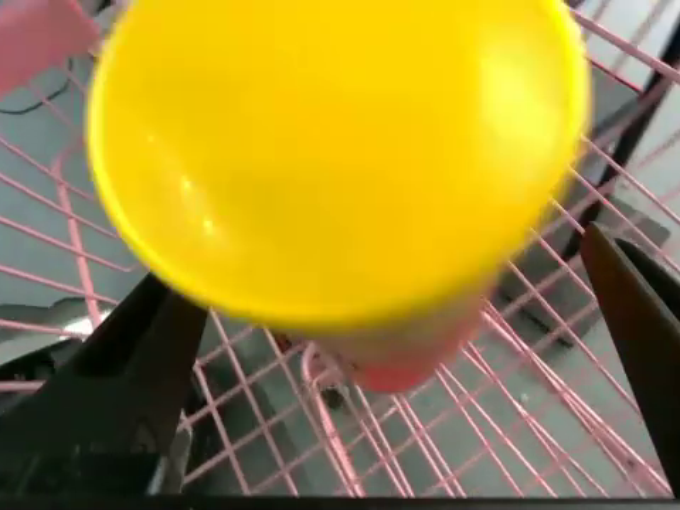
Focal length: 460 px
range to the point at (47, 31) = 23 cm
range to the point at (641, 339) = 9 cm
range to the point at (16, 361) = 72 cm
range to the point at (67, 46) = 24 cm
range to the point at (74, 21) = 23 cm
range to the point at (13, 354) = 72 cm
